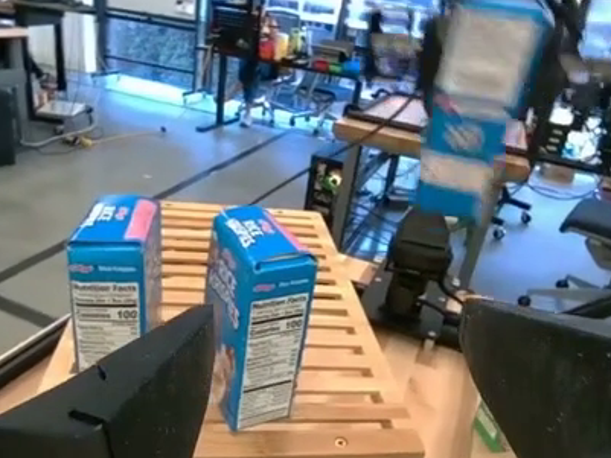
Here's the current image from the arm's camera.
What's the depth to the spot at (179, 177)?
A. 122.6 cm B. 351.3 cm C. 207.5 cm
B.
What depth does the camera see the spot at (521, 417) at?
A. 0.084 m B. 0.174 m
A.
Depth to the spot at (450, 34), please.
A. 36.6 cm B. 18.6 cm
A.
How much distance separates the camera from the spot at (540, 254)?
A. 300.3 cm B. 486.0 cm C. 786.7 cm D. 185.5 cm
A.
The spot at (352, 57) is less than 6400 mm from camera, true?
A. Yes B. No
A.
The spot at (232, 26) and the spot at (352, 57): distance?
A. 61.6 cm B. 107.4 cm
B.
